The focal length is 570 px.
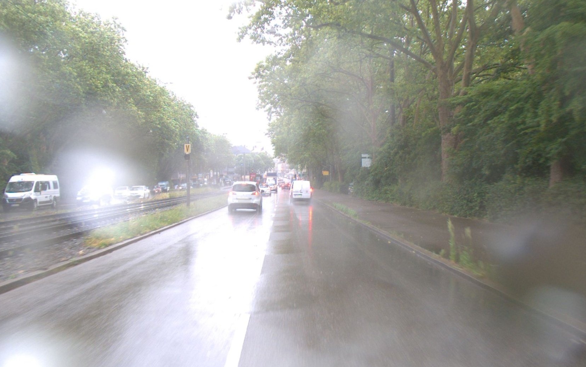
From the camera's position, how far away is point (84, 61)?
2191 inches

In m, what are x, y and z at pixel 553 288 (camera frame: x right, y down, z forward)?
(3.71, 1.42, 8.04)

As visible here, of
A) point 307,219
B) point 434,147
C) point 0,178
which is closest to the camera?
point 434,147

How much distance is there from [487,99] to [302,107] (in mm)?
42377

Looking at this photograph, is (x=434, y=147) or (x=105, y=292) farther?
(x=434, y=147)

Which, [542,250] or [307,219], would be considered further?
[307,219]

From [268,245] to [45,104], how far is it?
138ft

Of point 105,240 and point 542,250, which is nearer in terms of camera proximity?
point 542,250

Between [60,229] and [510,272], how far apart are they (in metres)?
14.8

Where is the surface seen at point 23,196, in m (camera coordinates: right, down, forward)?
(-18.30, 0.81, 39.50)

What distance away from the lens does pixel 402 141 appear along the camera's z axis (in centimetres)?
3442

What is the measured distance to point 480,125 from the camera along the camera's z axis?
1962 centimetres

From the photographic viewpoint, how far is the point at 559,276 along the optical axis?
8.74m

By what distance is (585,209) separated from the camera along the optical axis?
556 inches

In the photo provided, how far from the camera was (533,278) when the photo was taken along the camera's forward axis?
889 centimetres

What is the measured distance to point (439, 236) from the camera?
15.5 meters

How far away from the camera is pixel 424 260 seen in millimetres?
11939

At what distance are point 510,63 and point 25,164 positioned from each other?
5064cm

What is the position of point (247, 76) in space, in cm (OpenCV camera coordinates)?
(-379, -857, 4857)

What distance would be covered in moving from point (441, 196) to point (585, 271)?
17.1 metres

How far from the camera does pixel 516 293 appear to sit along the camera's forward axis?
7760 millimetres

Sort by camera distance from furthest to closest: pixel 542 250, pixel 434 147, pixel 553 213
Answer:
pixel 434 147 > pixel 553 213 > pixel 542 250

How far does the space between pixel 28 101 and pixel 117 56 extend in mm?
15871
